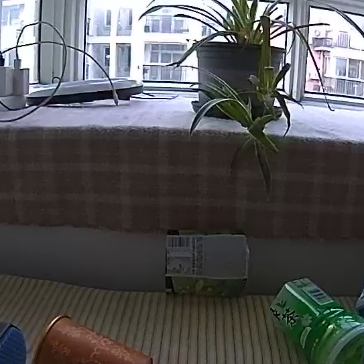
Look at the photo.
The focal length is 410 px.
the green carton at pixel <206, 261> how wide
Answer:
9.6cm
